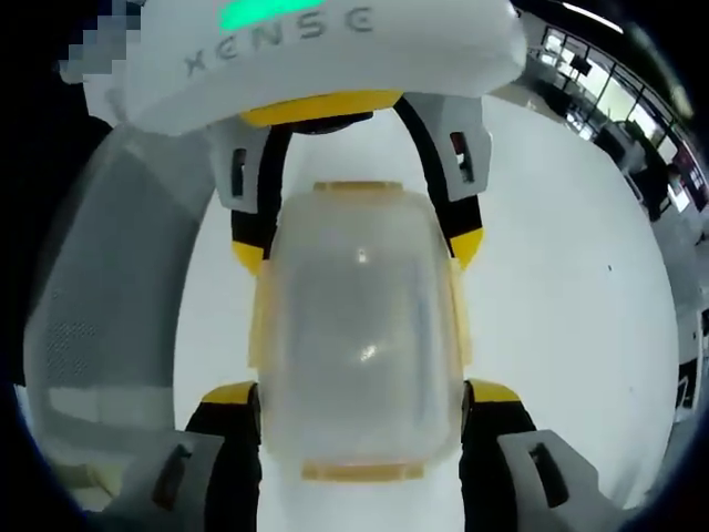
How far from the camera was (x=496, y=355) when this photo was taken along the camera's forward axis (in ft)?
0.589

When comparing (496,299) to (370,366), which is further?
(496,299)

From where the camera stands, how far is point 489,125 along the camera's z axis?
331 millimetres

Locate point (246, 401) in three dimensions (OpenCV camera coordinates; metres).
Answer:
(-0.045, 0.052, 0.077)

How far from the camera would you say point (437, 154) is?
0.080m

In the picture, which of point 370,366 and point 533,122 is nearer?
point 370,366

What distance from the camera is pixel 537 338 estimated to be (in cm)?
18.3

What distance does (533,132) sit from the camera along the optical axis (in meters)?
0.349

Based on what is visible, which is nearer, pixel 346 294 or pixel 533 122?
pixel 346 294

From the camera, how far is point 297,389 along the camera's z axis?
0.139m

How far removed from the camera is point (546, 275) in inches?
8.26

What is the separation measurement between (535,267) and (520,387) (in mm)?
134

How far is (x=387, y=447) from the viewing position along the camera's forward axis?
0.405 feet

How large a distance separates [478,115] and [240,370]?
23.5 centimetres

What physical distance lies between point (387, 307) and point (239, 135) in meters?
0.136

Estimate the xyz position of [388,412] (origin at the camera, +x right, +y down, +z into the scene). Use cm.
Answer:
(2.0, 9.1, 13.4)

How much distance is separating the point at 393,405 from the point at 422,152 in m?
0.146
